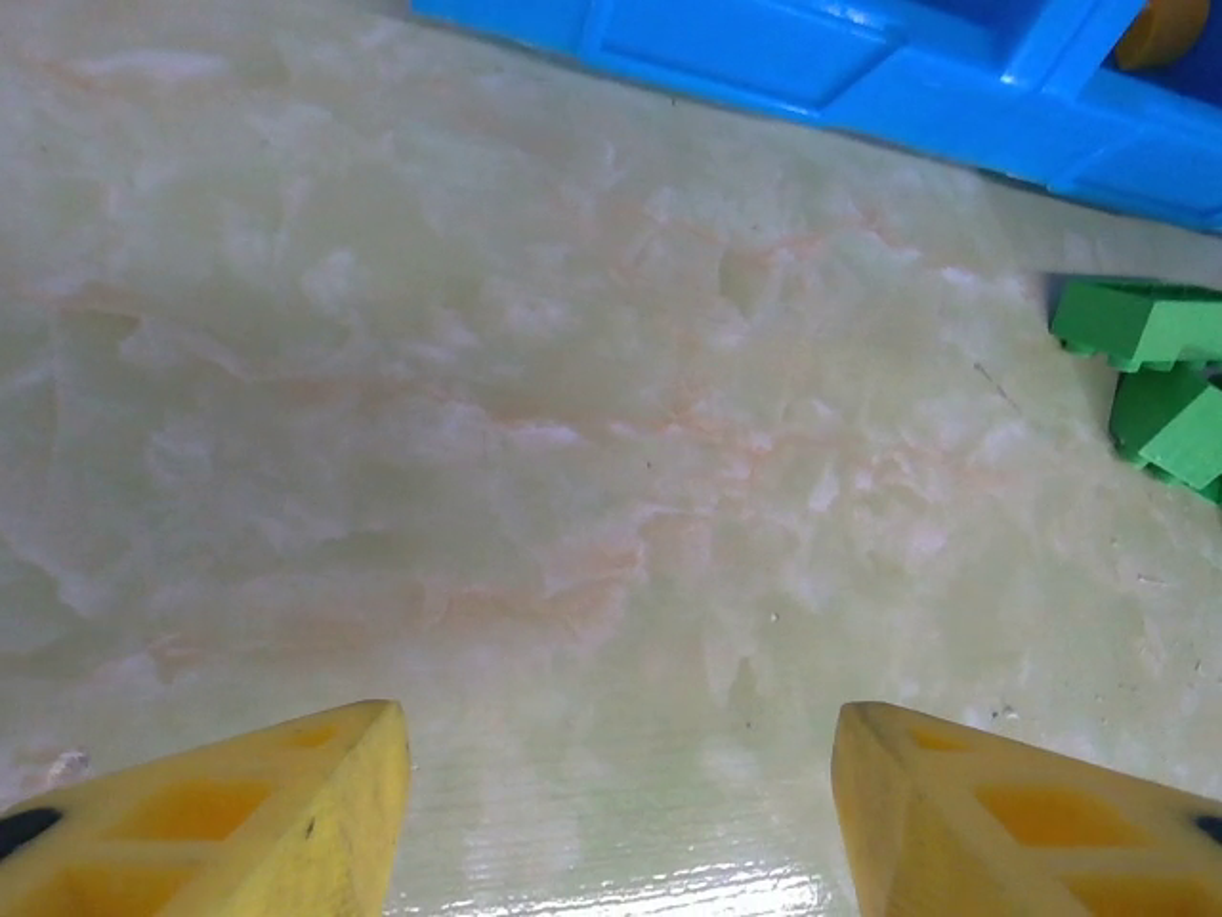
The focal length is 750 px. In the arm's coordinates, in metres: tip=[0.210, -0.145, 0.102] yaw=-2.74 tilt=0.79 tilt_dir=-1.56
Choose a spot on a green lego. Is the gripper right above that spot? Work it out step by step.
Green lego: pixel (1165, 425)
Spot straight below the gripper: (484, 655)
Offset right in the image ≈ 0.212 m
Offset up in the image ≈ 0.071 m
Image right, in the arm's axes = (cos(yaw), sin(yaw)) = (cos(-2.74), sin(-2.74)) = (-0.920, -0.391)
Image up, in the arm's axes = (-sin(yaw), cos(yaw)) = (0.391, -0.920)
Move = offset right × image right + offset up × image up = 0.212 × (-0.920, -0.391) + 0.071 × (0.391, -0.920) = (-0.167, -0.148) m
New position = tip + move = (0.210, -0.145) + (-0.167, -0.148) = (0.043, -0.293) m
Distance to move = √((-0.167)² + (-0.148)²) = 0.223 m
Lined up (within 0.02 m)? 0.223 ≥ 0.02, so no
